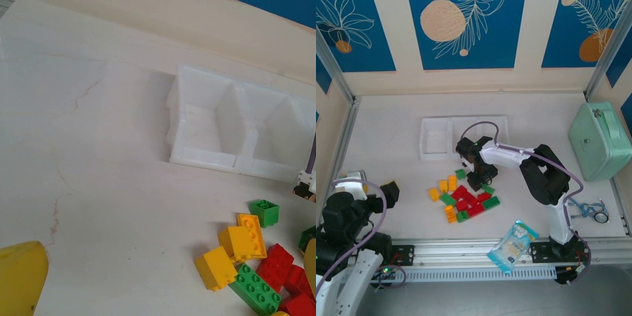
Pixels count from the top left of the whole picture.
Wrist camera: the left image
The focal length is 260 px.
true width of the small green cube @ x=265, y=212 (cm): 3.9
the small green cube @ x=265, y=212 depth (from camera) (cm): 38.6
